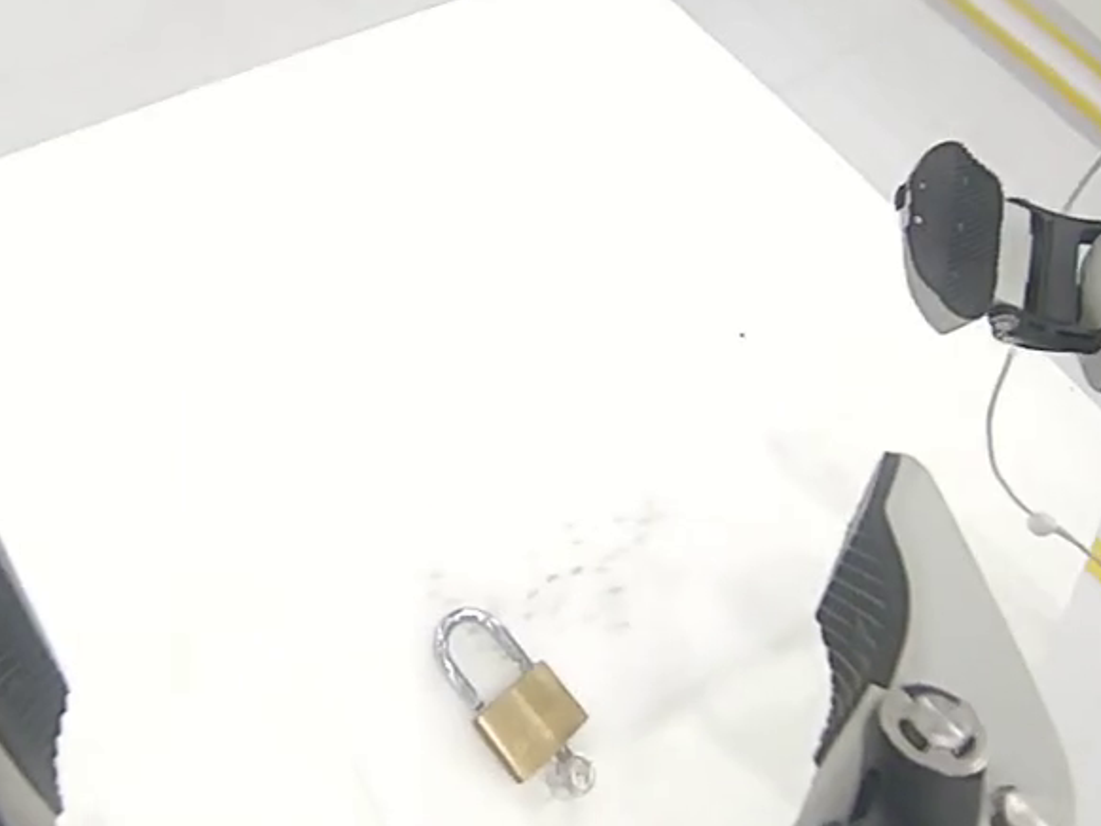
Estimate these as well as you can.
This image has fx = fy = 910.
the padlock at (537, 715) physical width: 4 centimeters
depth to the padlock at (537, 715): 40 centimeters
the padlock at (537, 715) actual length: 10 centimeters
